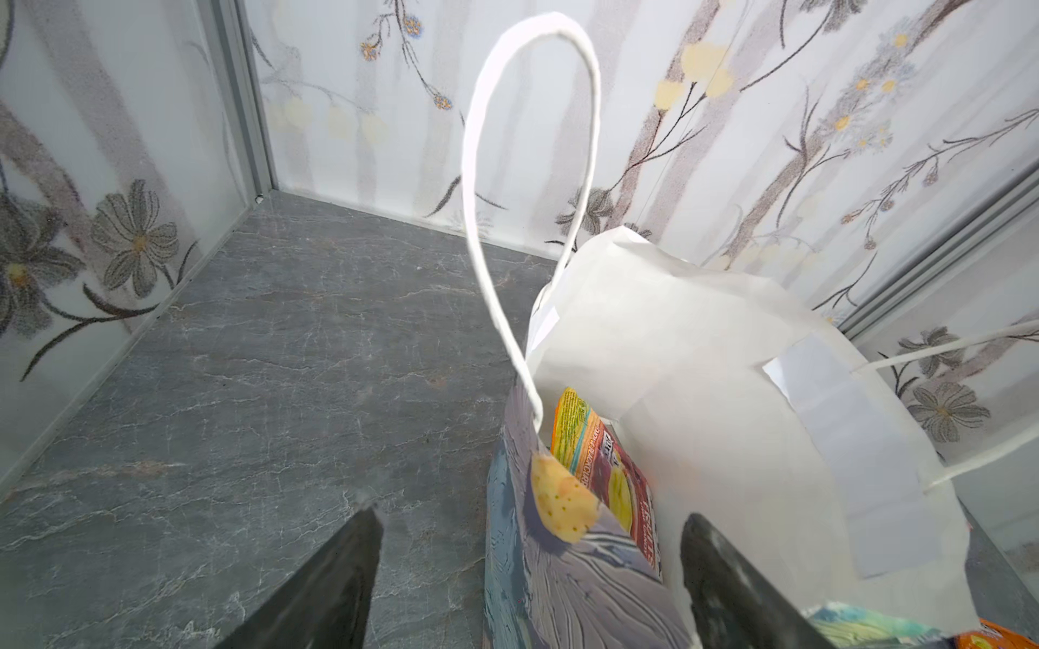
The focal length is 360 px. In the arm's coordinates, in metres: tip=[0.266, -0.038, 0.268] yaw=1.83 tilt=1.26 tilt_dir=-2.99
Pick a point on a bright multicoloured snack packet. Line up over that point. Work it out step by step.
Bright multicoloured snack packet: pixel (586, 447)
Going straight down, the gripper lands at: (419, 642)
Error right in the image ~ 0.085 m
Error up in the image ~ 0.092 m
Image right, in the arm's axes = (cos(yaw), sin(yaw)) = (cos(1.83), sin(1.83)) = (-0.256, 0.967)
Image up, in the arm's axes = (-sin(yaw), cos(yaw)) = (-0.967, -0.256)
Move = error right * image right + error up * image up = 0.085 * (-0.256, 0.967) + 0.092 * (-0.967, -0.256) = (-0.111, 0.059) m
Goal = tip + move = (0.266, -0.038) + (-0.111, 0.059) = (0.155, 0.021) m
Length of the move = sqrt((-0.111)**2 + 0.059**2) = 0.126 m
Already lined up (within 0.02 m)? 0.126 >= 0.02, so no
